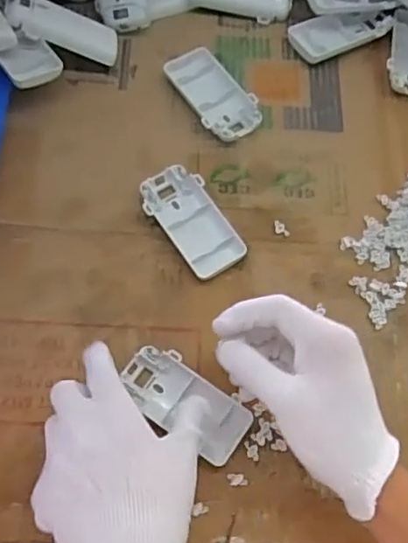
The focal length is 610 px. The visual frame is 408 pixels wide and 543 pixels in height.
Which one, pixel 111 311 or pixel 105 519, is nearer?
pixel 105 519

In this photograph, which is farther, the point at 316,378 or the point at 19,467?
the point at 19,467

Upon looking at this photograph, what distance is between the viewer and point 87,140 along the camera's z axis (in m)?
0.518

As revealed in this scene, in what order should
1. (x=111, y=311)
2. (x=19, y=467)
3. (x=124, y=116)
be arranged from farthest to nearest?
1. (x=124, y=116)
2. (x=111, y=311)
3. (x=19, y=467)

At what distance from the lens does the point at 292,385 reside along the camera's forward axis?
0.375 metres

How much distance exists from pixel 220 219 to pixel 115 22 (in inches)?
8.39

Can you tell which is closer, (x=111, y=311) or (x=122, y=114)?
(x=111, y=311)

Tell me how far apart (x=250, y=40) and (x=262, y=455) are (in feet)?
1.217

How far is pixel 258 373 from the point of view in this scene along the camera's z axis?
0.383 m

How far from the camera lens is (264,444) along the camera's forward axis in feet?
1.410

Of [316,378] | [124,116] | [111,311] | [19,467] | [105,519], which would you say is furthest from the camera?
[124,116]

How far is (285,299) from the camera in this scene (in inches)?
15.16

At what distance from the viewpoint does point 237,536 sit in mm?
404

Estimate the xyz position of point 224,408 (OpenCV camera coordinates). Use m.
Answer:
(0.015, 0.098, 0.430)

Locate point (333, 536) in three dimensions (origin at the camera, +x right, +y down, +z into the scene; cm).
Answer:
(8.9, 18.3, 40.9)

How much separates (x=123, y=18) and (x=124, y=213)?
0.616ft

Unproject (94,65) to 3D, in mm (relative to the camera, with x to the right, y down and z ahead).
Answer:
(-96, -180, 549)

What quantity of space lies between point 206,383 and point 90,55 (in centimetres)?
29.8

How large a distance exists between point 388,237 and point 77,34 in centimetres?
30.8

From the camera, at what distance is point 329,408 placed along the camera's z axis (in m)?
0.363

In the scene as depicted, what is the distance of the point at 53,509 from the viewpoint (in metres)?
0.347

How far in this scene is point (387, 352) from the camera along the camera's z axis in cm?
46.2

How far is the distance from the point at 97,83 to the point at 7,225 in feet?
0.515
